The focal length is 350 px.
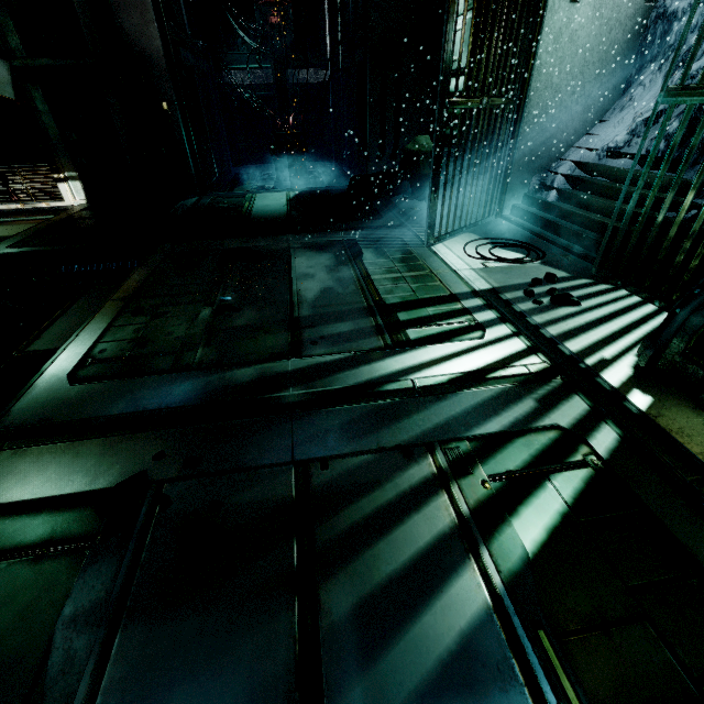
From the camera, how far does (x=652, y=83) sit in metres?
4.35

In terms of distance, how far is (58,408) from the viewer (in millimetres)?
2186

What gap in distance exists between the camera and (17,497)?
5.52 ft

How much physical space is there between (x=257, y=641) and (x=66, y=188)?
30.5ft

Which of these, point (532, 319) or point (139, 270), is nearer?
point (532, 319)

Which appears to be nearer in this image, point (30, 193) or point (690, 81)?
point (690, 81)

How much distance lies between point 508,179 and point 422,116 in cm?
344

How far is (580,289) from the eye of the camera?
3371 mm

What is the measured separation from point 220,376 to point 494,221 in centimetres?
478

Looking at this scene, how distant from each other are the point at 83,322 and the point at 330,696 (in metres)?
3.52

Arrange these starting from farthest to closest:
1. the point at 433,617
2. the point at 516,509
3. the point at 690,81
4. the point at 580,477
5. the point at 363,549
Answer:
1. the point at 690,81
2. the point at 580,477
3. the point at 516,509
4. the point at 363,549
5. the point at 433,617

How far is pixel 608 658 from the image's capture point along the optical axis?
1.15 meters

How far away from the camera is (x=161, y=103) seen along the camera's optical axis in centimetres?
677

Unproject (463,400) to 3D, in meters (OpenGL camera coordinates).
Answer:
(0.68, -0.30, -2.15)

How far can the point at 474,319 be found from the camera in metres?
2.96

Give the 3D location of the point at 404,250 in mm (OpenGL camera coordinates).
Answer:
(655, 1275, -4410)

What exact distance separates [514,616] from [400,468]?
2.31 ft

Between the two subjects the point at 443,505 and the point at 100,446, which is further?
the point at 100,446

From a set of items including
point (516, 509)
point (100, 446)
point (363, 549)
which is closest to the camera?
point (363, 549)

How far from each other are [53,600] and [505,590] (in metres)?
1.69

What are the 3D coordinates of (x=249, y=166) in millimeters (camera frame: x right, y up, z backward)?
(-3152, 5681, -10789)

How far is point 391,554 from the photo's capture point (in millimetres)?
1415

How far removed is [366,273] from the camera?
3.81 metres
